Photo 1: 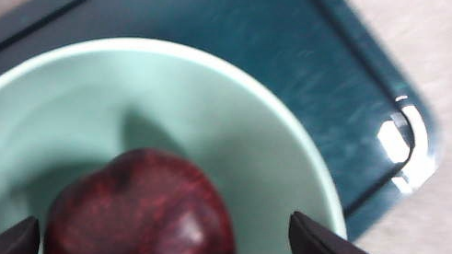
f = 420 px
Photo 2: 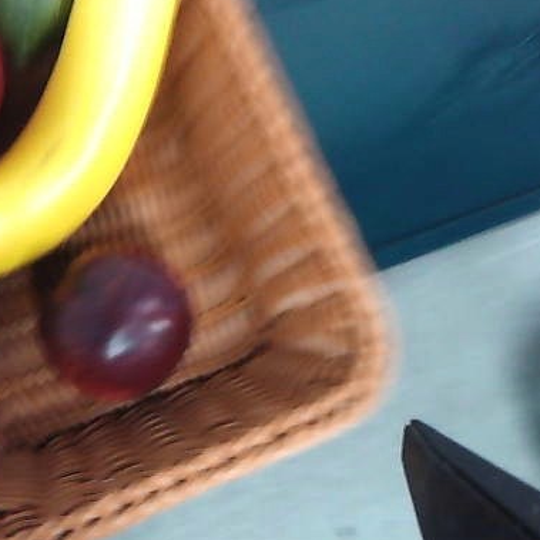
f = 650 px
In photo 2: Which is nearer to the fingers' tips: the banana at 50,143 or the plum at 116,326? plum
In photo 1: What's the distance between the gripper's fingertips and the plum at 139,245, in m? 0.015
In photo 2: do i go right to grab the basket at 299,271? Yes
